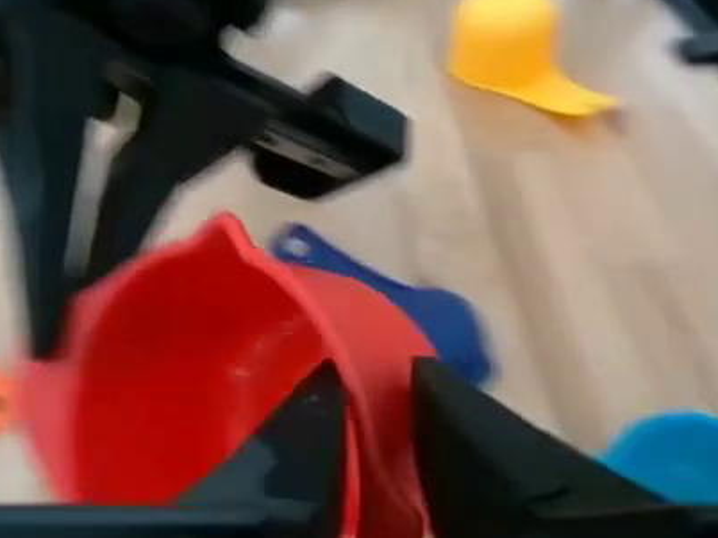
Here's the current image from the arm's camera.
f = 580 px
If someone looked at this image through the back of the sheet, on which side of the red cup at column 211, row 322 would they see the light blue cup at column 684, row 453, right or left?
Left
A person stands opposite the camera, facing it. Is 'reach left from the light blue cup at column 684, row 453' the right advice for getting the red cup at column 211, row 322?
No
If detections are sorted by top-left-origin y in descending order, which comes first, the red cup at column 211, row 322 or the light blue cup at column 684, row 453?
The light blue cup
